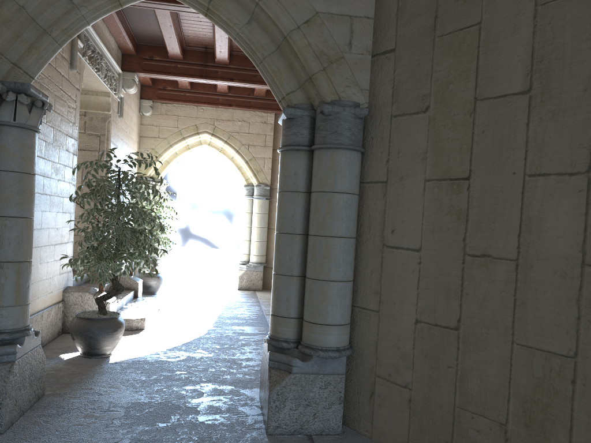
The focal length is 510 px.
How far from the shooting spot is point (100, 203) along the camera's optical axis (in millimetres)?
3847

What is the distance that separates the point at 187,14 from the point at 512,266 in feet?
15.8

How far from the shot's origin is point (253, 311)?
642 cm

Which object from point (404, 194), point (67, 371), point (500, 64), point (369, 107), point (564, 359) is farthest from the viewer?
point (67, 371)

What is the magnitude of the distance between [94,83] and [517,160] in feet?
16.2

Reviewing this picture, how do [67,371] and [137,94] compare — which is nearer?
[67,371]

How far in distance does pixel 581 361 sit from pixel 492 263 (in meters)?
0.50

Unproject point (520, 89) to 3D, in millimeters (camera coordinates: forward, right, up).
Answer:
(2077, 916, 635)

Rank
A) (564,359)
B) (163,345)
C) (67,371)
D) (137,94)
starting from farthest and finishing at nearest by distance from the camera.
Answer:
(137,94), (163,345), (67,371), (564,359)

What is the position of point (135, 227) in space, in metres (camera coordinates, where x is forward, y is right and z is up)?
(4.30, -1.34, 0.15)

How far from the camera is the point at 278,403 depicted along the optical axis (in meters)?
2.67

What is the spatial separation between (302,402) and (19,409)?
1483mm

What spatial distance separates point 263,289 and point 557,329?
698cm

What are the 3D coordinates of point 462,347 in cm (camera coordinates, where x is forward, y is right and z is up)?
(226, 74, -45)

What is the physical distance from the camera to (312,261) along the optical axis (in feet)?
8.92

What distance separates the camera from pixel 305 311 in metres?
2.76

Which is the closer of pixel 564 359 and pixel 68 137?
pixel 564 359

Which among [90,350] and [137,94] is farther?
[137,94]

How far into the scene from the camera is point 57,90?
4.17 meters

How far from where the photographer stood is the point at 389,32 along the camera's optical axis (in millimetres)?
2676

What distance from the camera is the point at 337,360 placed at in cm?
270

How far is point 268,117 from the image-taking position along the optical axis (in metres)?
8.39

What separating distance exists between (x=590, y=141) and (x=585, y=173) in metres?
0.12
